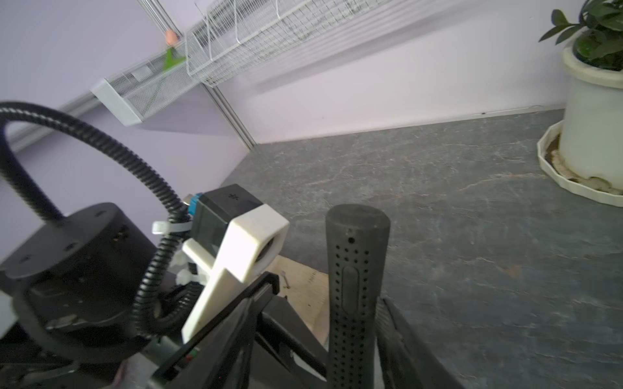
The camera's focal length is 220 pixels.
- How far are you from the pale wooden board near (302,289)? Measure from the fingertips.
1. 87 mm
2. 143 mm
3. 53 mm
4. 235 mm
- 4
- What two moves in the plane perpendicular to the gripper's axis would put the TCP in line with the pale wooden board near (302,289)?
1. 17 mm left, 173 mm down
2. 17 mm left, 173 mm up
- 1
